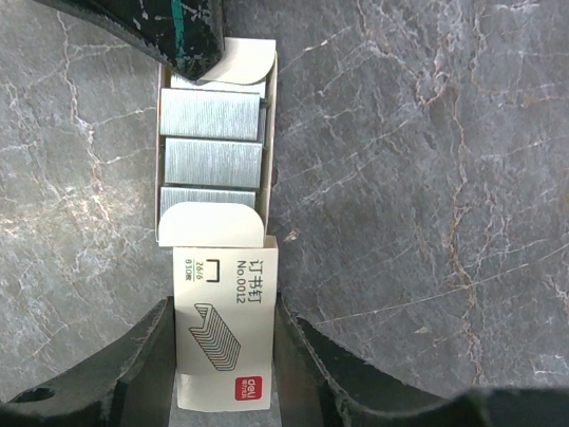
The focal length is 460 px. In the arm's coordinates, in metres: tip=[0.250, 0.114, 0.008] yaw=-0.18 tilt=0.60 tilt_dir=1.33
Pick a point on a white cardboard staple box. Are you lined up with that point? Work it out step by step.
White cardboard staple box: at (213, 233)
Going straight down, the gripper lands at: (224, 306)
Gap right in the picture ≈ -0.003 m
Gap up in the picture ≈ 0.029 m
Picture right, in the arm's axes = (cos(yaw), sin(yaw)) = (cos(-0.18), sin(-0.18)) = (0.984, -0.179)
Picture up, in the arm's axes = (-sin(yaw), cos(yaw)) = (0.179, 0.984)
Move = gap right * picture right + gap up * picture up = -0.003 * (0.984, -0.179) + 0.029 * (0.179, 0.984) = (0.002, 0.029) m
Target = tip + move = (0.250, 0.114) + (0.002, 0.029) = (0.252, 0.143) m
Length of the move = sqrt(0.002^2 + 0.029^2) = 0.029 m
Lined up (within 0.02 m)? 0.029 >= 0.02, so no
